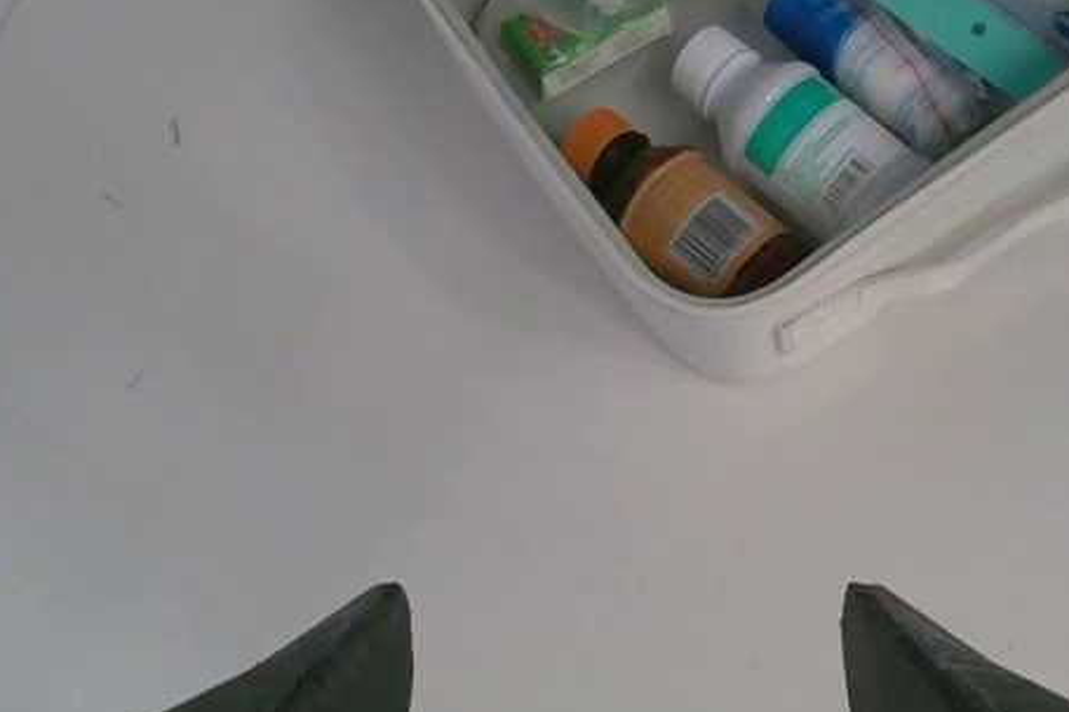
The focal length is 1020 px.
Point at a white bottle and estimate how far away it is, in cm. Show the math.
Location: (809, 146)
Opposite edges: (748, 177), (825, 82)
Size in the image = sqrt((825 - 748)^2 + (177 - 82)^2) = 122 px
Real size ≈ 4.1 cm
Distance = focal length * real size / size in the image = 1020 * 4.1 / 122 = 34.3 cm
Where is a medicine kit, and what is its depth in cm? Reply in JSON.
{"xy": [898, 71], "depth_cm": 35.5}
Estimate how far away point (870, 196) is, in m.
0.339
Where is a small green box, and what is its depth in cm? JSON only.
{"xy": [560, 57], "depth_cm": 39.3}
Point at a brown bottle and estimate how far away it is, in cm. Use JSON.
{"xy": [703, 233], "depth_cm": 34.9}
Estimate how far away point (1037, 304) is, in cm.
37.4
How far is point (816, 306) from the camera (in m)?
0.328
